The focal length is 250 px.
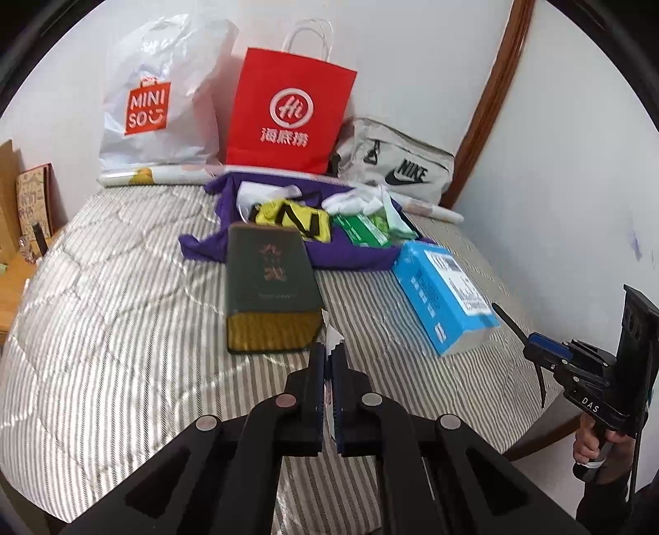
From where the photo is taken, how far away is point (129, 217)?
0.947ft

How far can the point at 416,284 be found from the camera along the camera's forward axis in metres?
0.318

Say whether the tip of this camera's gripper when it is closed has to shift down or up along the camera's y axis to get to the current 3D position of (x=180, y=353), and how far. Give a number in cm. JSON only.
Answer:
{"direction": "down", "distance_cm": 2.4}

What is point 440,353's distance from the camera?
0.275 m

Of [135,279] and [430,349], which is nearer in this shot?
[135,279]

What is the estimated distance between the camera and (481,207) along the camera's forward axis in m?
0.686

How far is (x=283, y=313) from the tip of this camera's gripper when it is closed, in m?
0.063

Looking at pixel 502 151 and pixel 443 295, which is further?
pixel 502 151

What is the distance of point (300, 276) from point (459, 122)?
0.808 metres

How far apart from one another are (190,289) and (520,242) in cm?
79.8

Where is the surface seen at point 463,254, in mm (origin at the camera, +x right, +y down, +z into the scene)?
(322, -72, 527)

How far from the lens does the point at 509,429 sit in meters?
0.222

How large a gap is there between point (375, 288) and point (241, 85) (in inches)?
17.24

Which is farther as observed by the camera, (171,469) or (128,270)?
(128,270)

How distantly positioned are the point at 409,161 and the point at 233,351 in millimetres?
557

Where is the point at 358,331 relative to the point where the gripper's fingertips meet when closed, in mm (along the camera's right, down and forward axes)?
(37, 15, 141)

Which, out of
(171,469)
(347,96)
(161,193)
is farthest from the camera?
(347,96)

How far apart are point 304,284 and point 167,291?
15.3 centimetres

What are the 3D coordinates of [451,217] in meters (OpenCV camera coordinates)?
(0.351, -0.192, 0.624)

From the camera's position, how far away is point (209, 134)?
38.2 cm

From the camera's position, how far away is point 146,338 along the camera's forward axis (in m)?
0.187

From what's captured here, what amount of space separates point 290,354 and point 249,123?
1.429 feet

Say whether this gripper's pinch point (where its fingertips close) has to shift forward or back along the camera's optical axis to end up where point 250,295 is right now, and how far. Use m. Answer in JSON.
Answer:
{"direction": "forward", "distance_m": 0.052}

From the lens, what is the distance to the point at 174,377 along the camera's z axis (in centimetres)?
17.5

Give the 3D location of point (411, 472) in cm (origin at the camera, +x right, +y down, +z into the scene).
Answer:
(1.9, 4.2, 4.3)

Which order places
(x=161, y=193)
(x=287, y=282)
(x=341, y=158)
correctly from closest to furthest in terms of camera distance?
(x=287, y=282)
(x=161, y=193)
(x=341, y=158)

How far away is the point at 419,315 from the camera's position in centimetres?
31.3
